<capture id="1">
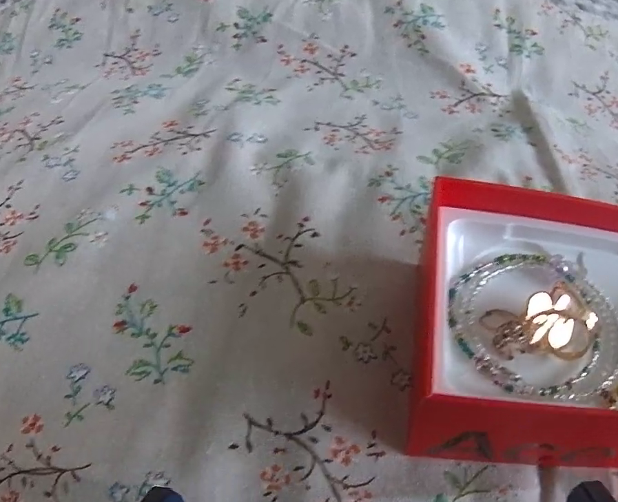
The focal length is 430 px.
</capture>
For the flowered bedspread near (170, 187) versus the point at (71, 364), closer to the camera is the point at (71, 364).
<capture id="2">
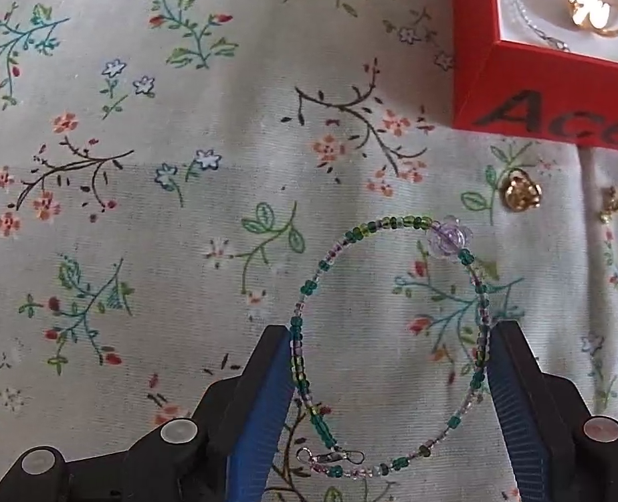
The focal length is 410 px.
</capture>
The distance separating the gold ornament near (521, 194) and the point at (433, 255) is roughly 44 mm.
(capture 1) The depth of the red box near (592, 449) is 149 mm.
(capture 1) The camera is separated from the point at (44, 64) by 409 mm.
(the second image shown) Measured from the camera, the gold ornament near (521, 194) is 172 mm away.
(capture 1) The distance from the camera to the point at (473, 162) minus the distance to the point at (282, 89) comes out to -75 mm.
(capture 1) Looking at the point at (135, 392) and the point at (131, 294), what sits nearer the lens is the point at (135, 392).
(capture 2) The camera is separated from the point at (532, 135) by 175 mm.
